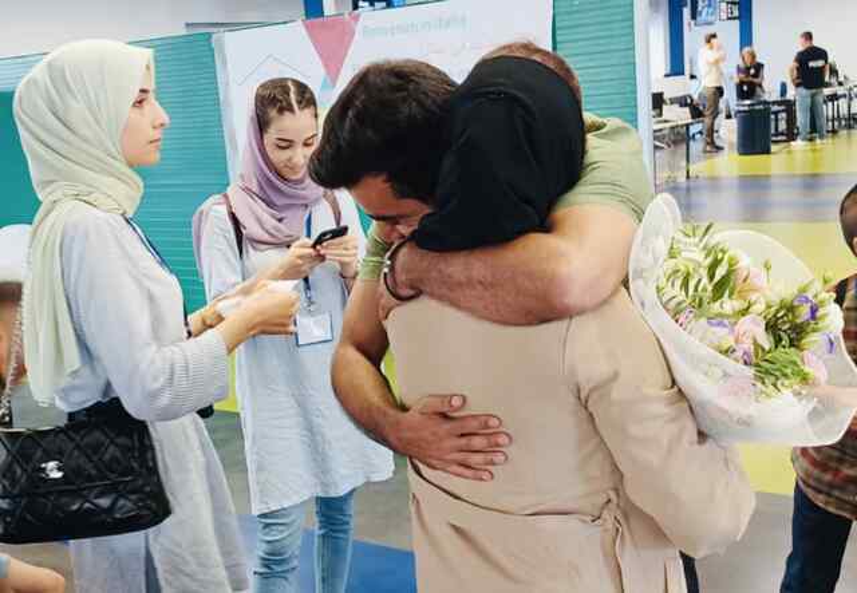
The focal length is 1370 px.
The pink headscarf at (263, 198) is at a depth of 13 ft.
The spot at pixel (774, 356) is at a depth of 8 ft.
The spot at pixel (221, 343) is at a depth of 10 ft.
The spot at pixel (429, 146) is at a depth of 8 ft.
